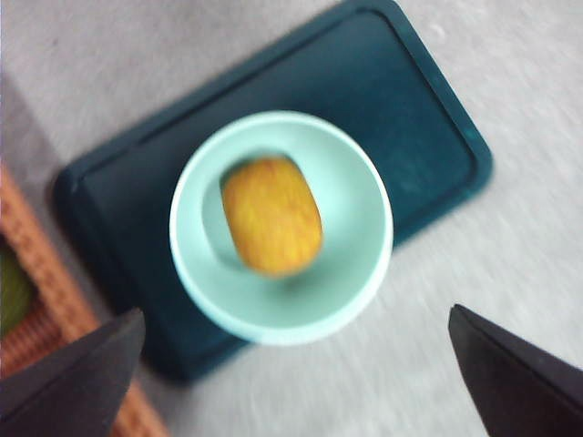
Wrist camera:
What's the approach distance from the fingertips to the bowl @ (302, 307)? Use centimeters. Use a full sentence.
The gripper's remaining advance to be level with the bowl @ (302, 307) is 10.6 centimeters.
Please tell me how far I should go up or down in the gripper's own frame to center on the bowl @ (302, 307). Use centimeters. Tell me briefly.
Move the gripper 6.3 centimeters down.
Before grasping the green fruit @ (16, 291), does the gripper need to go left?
Yes.
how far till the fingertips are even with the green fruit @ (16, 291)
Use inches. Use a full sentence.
Along the tool axis, the green fruit @ (16, 291) sits beyond the tool tip by 3.6 inches.
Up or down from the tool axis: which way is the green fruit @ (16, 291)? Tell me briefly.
It's down.
